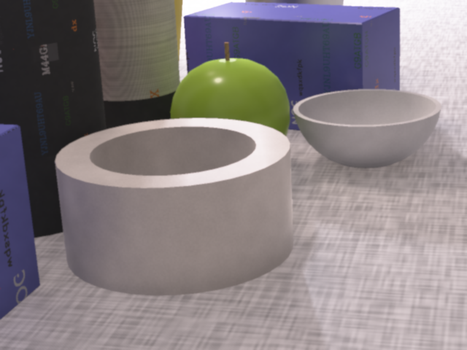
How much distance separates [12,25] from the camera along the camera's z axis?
1.452 feet

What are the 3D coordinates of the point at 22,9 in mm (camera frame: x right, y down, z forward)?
(-96, -75, 442)

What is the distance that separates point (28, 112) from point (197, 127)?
8.1 centimetres

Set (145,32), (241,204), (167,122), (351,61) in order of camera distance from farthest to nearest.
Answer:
(351,61) → (145,32) → (167,122) → (241,204)

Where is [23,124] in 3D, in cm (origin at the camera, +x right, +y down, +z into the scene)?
(-9.9, -2.4, 45.7)

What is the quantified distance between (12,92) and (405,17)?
65.3 cm

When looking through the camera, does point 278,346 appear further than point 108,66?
No

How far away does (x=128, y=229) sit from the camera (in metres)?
0.400

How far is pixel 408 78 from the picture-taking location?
0.758 m

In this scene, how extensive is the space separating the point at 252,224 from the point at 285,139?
5.5 centimetres

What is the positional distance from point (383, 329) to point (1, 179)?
6.35 inches

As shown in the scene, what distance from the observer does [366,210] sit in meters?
0.489

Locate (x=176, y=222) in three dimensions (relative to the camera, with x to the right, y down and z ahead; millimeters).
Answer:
(-23, 20, 396)

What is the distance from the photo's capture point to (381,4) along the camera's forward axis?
1.117 metres

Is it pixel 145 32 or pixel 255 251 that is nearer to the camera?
pixel 255 251

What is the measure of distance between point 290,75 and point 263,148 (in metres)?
0.197

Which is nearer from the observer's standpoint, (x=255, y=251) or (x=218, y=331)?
(x=218, y=331)

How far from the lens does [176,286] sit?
0.405 metres

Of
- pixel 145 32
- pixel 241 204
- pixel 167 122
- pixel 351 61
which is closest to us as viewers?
pixel 241 204

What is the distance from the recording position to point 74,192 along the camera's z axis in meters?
0.412

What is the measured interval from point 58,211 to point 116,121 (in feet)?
0.364

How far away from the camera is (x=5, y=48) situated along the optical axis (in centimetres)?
44.5

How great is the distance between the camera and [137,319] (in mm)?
387
